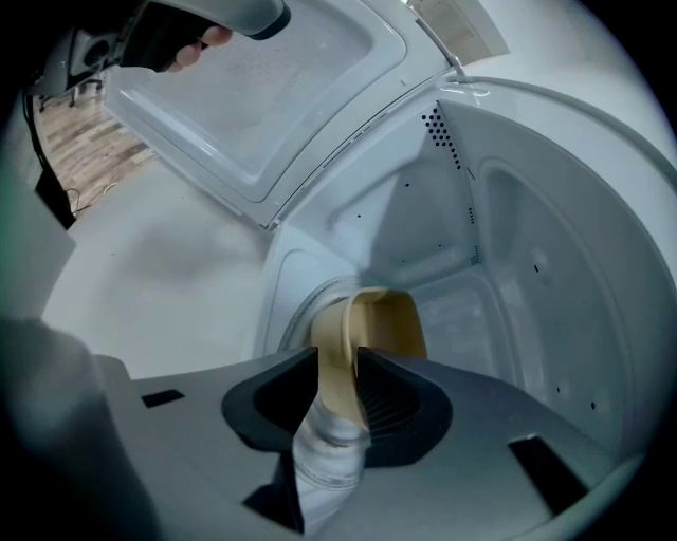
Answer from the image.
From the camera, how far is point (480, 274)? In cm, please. 21.6 centimetres
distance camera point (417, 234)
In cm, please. 20.4 centimetres
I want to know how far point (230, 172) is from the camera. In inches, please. 5.2 inches
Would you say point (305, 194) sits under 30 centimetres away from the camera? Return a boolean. true
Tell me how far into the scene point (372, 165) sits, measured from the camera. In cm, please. 11.5 centimetres
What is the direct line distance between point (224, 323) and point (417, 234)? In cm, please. 25.1 centimetres
